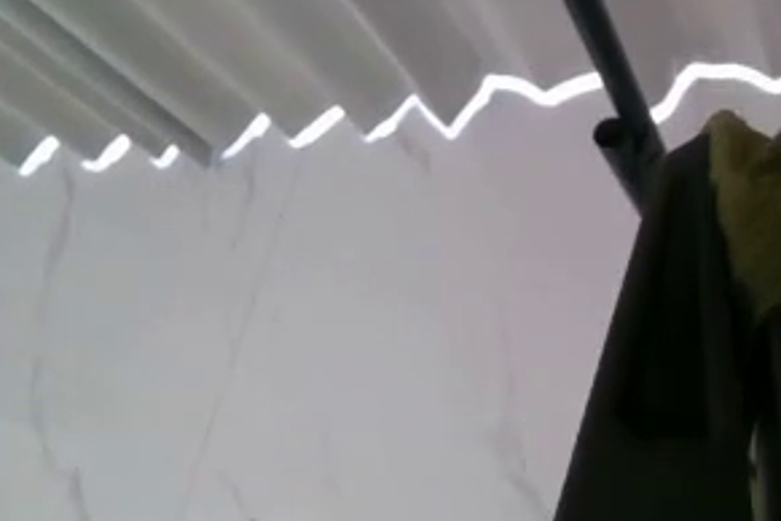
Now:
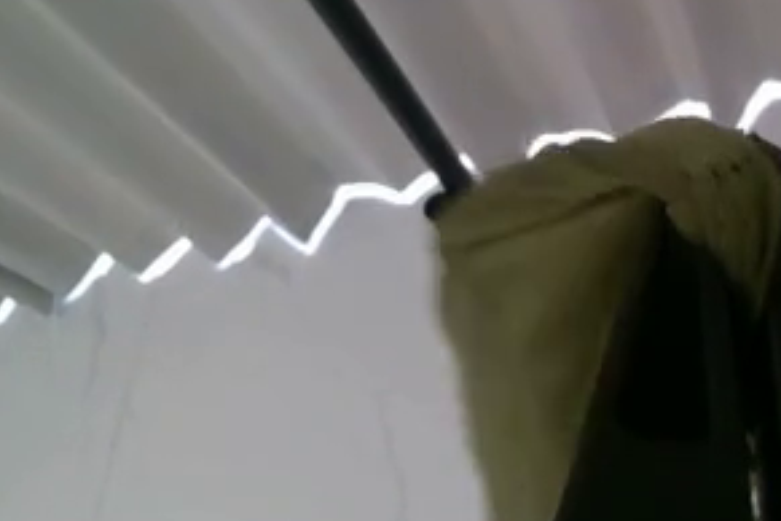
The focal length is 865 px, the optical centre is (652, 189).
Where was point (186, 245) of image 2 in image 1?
[338, 115]
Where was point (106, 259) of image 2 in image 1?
[263, 119]
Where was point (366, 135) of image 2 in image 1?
[519, 32]
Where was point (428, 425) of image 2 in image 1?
[544, 332]
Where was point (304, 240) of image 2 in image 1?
[447, 124]
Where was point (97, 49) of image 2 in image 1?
out of view
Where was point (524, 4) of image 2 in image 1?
out of view
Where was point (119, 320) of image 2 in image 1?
[269, 182]
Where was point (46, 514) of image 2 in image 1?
[189, 350]
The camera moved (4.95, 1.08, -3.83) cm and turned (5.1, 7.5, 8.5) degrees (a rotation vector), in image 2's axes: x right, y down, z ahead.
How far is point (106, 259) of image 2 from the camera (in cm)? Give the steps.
In image 1: (263, 119)
Lens distortion: too large to triangulate
Depth by eye ≈ 163.9 cm
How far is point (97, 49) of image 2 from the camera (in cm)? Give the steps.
In image 1: out of view, so can't triangulate
Depth by eye ≈ 121.0 cm
